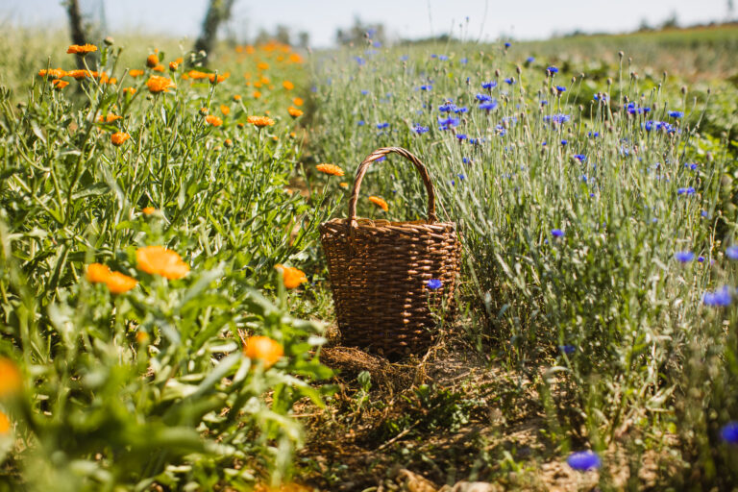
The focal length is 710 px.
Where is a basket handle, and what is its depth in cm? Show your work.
Location: (375, 158)
Endpoints: (354, 183), (430, 180)
Size in pixels = √((430 − 354)² + (183 − 180)²) = 76 px
Real size ≈ 14.6 cm
Depth = focal length × real size ÷ size in pixels = 710 × 14.6 ÷ 76 = 136.4 cm
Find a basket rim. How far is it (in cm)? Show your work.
Location: (387, 223)
Endpoints: (320, 224), (455, 224)
Size in pixels = 455 − 320 = 135 px
Real size ≈ 27.5 cm
Depth = focal length × real size ÷ size in pixels = 710 × 27.5 ÷ 135 = 144.6 cm
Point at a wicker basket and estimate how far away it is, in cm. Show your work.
Location: (389, 272)
Endpoints: (385, 355), (395, 147)
Size in pixels = √((395 − 385)² + (355 − 147)²) = 208 px
Real size ≈ 40.4 cm
Depth = focal length × real size ÷ size in pixels = 710 × 40.4 ÷ 208 = 137.9 cm
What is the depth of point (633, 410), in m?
1.097
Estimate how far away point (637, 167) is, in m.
1.174
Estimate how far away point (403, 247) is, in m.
1.337
